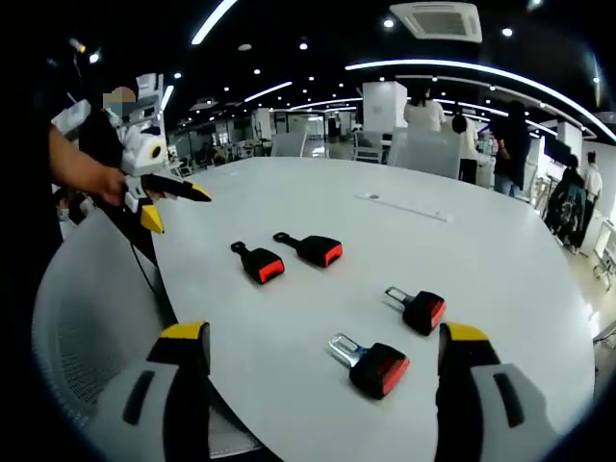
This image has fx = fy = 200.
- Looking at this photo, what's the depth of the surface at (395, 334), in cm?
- Somewhere near 21.6 centimeters.
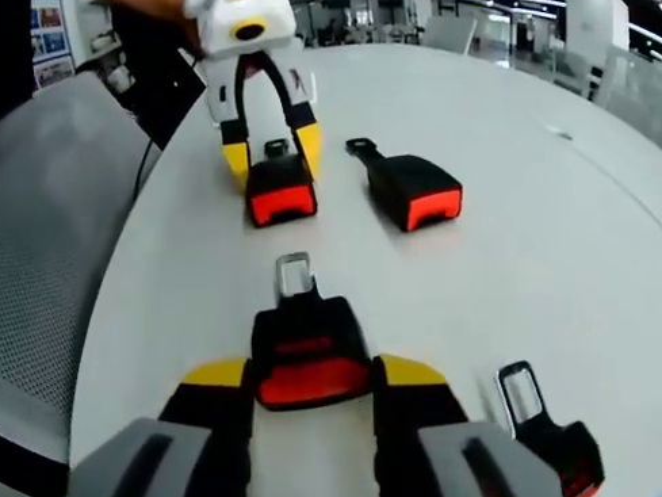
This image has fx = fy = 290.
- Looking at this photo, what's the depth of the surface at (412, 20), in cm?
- Somewhere near 433.3 centimeters.
